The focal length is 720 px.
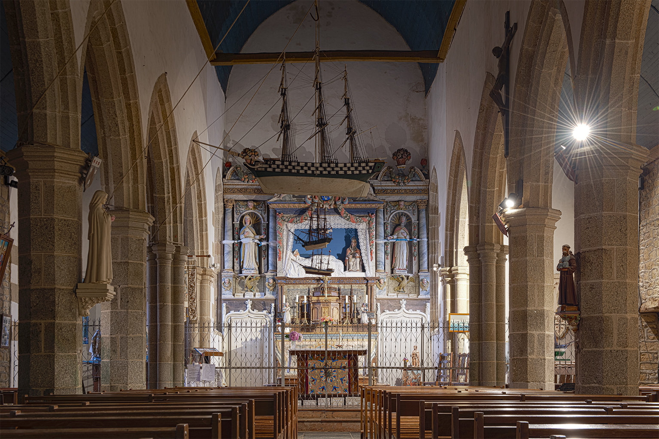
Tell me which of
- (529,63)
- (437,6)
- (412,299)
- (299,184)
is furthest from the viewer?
(412,299)

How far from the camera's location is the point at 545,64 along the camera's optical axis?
31.8ft

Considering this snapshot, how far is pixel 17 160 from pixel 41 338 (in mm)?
1810

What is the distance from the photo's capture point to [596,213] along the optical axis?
6.86 metres

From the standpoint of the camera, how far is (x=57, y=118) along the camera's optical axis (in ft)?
24.6

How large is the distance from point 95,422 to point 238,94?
17973 millimetres

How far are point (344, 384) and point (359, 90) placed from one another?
33.0ft

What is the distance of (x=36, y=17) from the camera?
7281mm

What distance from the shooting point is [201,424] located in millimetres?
3754

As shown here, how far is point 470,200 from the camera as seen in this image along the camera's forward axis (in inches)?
519

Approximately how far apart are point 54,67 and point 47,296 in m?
2.38

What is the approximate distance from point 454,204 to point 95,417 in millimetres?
13417

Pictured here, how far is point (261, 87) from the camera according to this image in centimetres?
2112

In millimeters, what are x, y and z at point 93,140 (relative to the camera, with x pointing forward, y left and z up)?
(16000, 5241, 1749)

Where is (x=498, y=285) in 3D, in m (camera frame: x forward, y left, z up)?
(12.59, -2.95, -1.16)

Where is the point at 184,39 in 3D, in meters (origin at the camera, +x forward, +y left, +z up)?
(14.50, 2.91, 3.62)

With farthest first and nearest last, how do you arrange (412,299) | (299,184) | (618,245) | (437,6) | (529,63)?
1. (412,299)
2. (437,6)
3. (299,184)
4. (529,63)
5. (618,245)

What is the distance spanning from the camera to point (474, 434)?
3.66 m

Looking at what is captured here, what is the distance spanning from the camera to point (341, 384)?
14055mm

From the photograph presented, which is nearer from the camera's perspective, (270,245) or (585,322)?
(585,322)

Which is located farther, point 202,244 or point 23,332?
point 202,244

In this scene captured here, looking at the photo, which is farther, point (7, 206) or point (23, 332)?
point (7, 206)

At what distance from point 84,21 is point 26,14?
1240 millimetres
